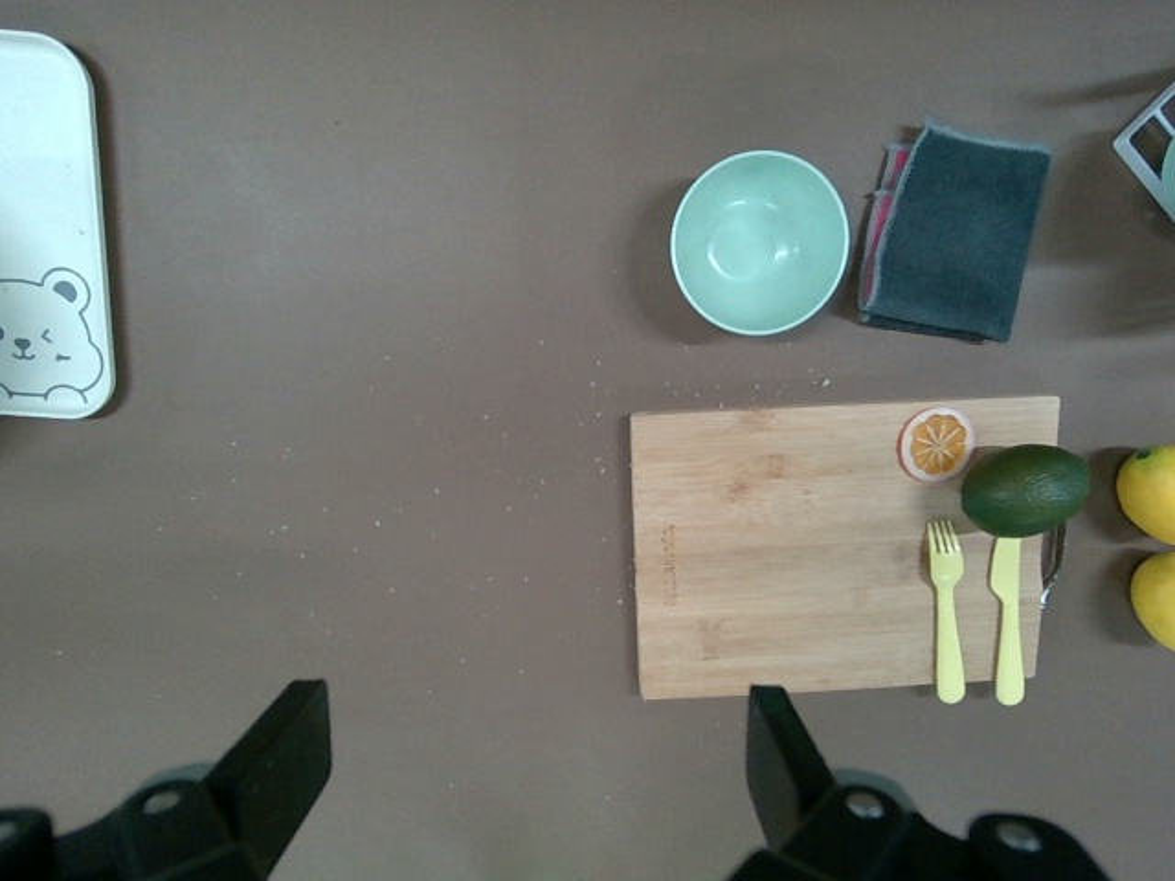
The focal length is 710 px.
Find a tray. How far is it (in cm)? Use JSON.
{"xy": [55, 298], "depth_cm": 52.4}
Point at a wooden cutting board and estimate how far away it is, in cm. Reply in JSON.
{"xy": [781, 518], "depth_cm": 55.3}
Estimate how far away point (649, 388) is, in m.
0.547
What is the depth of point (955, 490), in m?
0.551
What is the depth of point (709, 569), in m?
0.562
